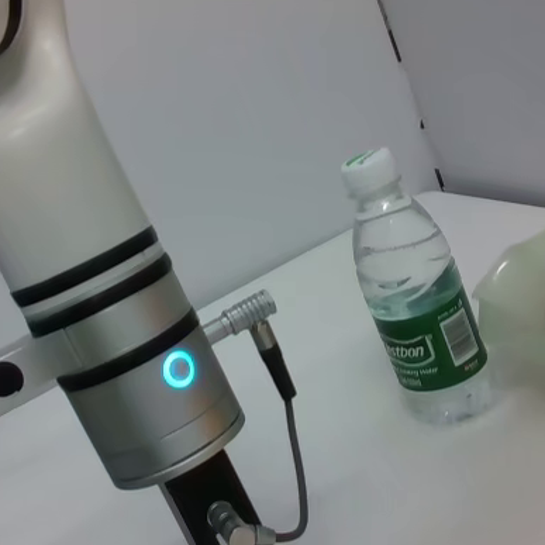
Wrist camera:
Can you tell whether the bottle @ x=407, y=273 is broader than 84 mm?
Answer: No
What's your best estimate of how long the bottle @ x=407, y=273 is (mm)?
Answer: 179 mm
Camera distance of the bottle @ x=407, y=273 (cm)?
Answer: 50.7 cm
